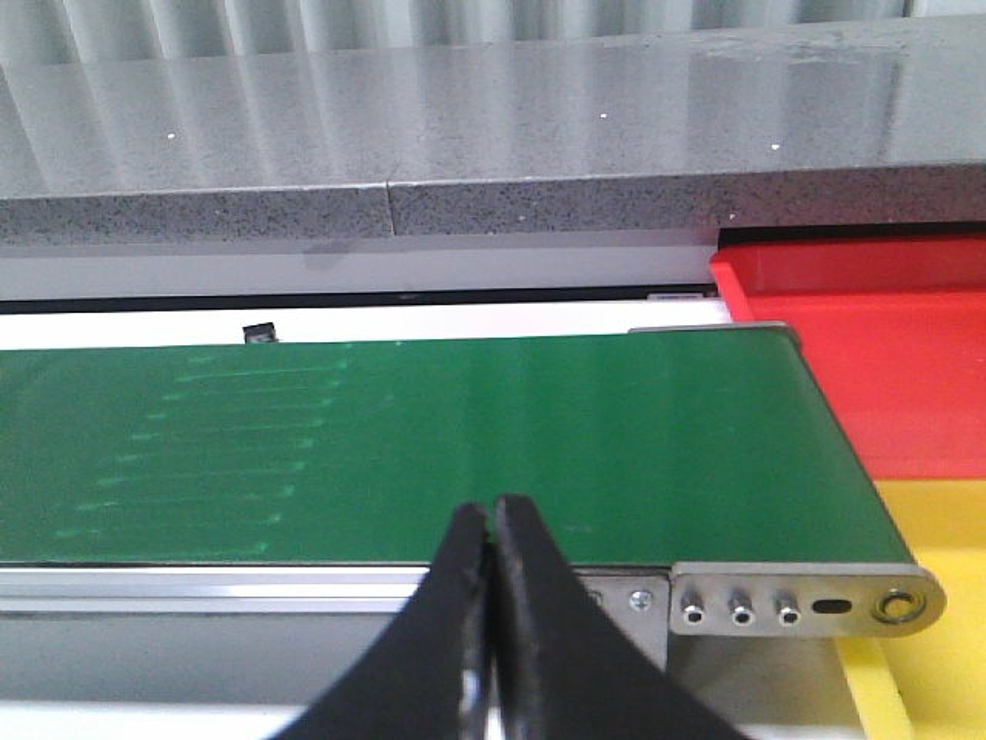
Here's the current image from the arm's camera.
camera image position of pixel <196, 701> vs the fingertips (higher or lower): Lower.
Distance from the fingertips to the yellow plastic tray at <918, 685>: 23.0 cm.
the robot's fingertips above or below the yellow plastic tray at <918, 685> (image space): Above.
